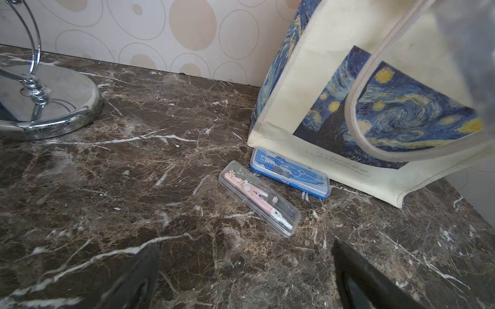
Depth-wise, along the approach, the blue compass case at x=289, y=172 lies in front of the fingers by 209 mm.
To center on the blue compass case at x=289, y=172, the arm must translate right.
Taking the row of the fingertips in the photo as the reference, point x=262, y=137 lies above it.
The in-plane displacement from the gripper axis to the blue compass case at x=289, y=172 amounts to 81 mm right and 84 mm down.
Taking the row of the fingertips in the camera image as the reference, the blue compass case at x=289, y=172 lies above it.
